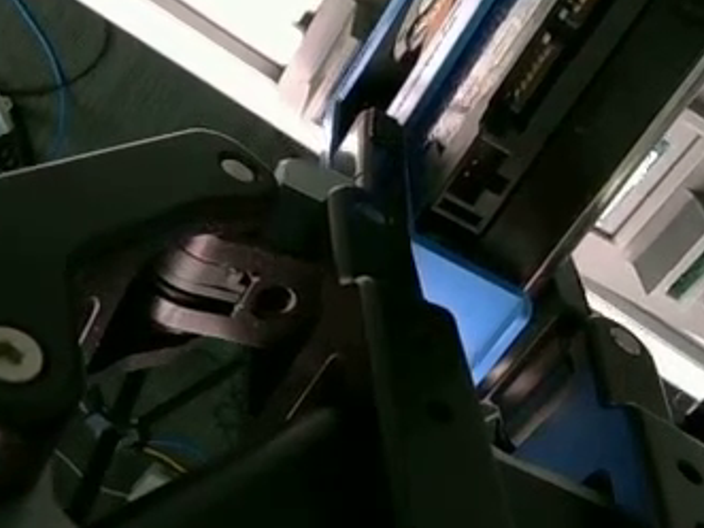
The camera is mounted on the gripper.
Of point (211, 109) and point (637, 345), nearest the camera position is point (637, 345).
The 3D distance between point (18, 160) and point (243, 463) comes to 119.2 cm.
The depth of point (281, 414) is 10.0 cm.
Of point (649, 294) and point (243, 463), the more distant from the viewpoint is point (649, 294).
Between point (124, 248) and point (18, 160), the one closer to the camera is point (124, 248).
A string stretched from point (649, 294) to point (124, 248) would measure 25.0 cm.
